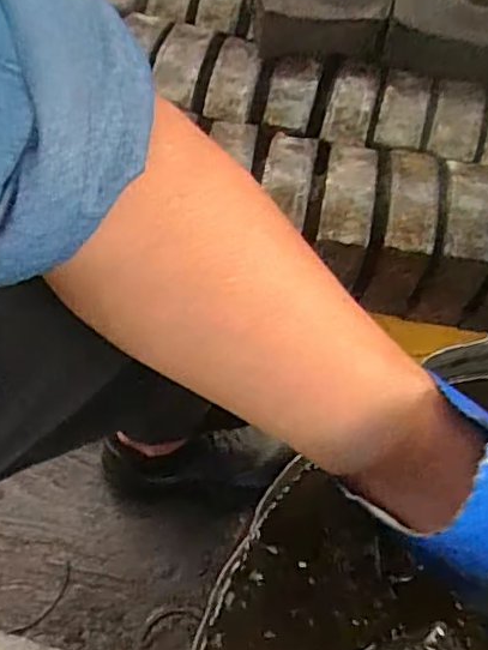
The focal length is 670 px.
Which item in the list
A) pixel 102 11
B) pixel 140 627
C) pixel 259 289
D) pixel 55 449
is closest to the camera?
pixel 102 11

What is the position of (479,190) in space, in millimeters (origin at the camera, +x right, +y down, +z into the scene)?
(299, -170, 861)

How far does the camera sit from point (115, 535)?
785 mm

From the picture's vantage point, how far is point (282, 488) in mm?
503

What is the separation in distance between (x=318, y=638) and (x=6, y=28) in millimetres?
415

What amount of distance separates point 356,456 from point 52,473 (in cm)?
61.4

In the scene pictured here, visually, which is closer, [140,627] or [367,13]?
[140,627]

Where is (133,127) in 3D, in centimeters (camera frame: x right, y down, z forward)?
(-4.0, -7.2, 25.2)

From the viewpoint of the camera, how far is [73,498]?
811 mm

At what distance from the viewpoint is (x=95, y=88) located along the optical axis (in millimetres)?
240

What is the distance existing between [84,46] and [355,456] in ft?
0.649

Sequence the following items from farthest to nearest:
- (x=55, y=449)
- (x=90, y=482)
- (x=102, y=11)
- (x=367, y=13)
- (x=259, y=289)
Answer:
(x=367, y=13) > (x=90, y=482) > (x=55, y=449) > (x=259, y=289) > (x=102, y=11)

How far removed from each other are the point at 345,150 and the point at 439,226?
0.522 ft

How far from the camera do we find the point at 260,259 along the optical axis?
279 mm

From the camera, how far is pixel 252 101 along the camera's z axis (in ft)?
3.035

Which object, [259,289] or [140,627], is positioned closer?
[259,289]

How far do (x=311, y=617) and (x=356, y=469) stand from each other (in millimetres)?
216

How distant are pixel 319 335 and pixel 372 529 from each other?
257mm

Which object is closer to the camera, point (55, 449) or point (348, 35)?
point (55, 449)

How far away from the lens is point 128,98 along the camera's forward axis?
25.1cm

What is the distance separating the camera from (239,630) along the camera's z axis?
1.515ft

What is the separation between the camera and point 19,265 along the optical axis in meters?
0.258

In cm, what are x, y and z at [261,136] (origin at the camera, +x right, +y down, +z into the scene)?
(2.5, -25.3, 92.2)
